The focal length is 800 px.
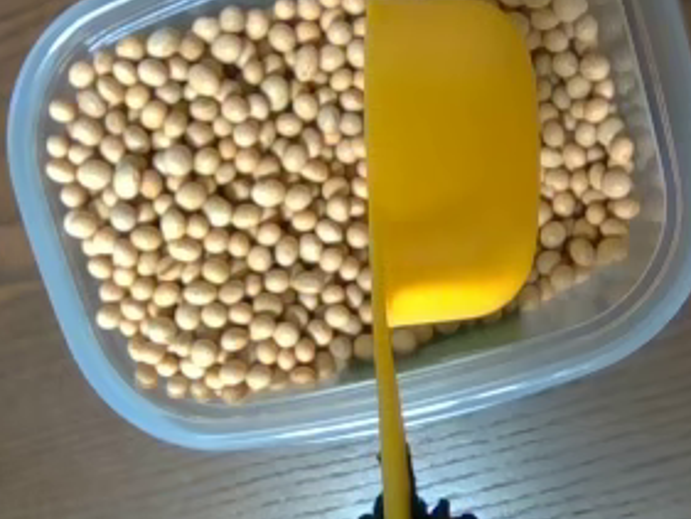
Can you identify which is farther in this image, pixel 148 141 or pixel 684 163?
pixel 148 141

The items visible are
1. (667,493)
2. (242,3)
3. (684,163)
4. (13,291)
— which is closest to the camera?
(684,163)

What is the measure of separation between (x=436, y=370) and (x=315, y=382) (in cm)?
3.1

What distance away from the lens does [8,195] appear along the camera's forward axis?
284mm

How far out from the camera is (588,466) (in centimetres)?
25.3

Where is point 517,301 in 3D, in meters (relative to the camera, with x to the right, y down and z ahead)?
(0.046, 0.011, 0.210)

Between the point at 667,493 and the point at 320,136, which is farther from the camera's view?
the point at 667,493

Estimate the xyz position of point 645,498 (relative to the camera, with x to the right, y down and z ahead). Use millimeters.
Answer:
(97, 77, 250)

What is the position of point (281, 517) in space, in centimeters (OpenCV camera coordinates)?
(-2.2, 9.2, 27.9)

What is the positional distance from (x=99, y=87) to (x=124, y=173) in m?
0.021

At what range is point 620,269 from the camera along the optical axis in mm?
193

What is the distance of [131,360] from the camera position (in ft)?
0.679

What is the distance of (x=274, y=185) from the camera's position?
0.661 ft

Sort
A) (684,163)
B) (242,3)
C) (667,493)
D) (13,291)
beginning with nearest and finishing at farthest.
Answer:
1. (684,163)
2. (242,3)
3. (667,493)
4. (13,291)

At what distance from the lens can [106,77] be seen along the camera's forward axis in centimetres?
19.7

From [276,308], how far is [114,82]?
0.220ft

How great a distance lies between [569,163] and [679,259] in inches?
1.69

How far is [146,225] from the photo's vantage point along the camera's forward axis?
20.1cm

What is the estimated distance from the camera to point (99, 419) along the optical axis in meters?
0.289

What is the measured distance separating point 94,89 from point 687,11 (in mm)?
165

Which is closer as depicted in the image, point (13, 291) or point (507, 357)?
point (507, 357)

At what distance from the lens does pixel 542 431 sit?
25.5cm
